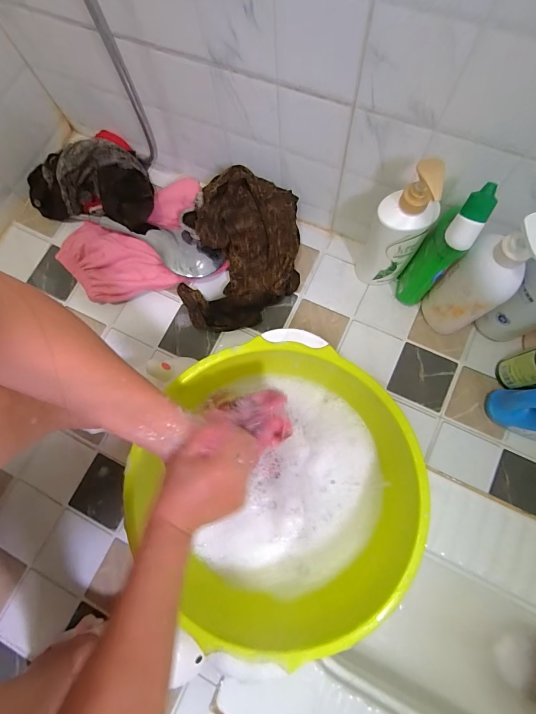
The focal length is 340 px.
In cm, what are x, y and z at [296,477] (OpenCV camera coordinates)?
(4.2, 17.9, 50.0)

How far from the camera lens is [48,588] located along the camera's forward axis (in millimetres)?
536

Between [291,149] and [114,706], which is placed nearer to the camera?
[114,706]

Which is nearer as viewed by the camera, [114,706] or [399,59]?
[114,706]

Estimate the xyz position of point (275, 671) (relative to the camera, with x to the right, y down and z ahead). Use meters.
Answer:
(0.009, 0.342, 0.366)

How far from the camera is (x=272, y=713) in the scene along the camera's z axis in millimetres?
484

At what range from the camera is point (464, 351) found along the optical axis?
22.92 inches

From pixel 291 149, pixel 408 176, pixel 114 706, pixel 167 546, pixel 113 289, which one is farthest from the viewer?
pixel 113 289

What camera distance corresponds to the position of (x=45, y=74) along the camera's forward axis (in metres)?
0.620

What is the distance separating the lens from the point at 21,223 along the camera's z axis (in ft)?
2.296

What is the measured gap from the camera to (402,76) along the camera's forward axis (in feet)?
1.169

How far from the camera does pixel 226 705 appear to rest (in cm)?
48.7

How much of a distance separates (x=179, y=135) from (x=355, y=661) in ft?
3.038

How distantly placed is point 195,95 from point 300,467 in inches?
22.80

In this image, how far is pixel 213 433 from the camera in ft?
1.172

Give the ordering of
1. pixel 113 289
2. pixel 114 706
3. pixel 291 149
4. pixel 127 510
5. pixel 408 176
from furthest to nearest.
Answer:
1. pixel 113 289
2. pixel 291 149
3. pixel 408 176
4. pixel 127 510
5. pixel 114 706

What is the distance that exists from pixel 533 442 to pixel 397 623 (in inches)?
15.94

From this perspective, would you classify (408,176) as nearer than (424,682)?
Yes

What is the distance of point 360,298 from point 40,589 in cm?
71.9

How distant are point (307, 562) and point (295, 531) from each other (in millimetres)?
42

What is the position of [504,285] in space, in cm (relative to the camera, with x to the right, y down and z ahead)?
(29.3, -8.9, 41.6)

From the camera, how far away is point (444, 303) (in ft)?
1.710

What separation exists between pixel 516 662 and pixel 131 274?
3.270ft
